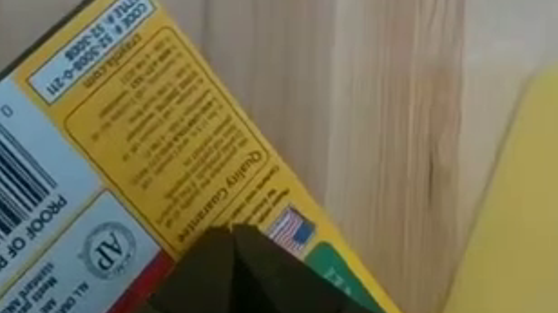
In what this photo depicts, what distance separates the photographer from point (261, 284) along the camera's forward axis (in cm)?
8.2

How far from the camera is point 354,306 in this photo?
0.076m

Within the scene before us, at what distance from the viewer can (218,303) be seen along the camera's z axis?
75 millimetres

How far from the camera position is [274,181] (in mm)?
103

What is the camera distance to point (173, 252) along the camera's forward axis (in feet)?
0.317

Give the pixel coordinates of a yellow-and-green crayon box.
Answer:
[75, 169]

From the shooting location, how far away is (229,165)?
10.2 centimetres

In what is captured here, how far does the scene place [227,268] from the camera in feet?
0.284

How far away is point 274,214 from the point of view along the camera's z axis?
0.103 m
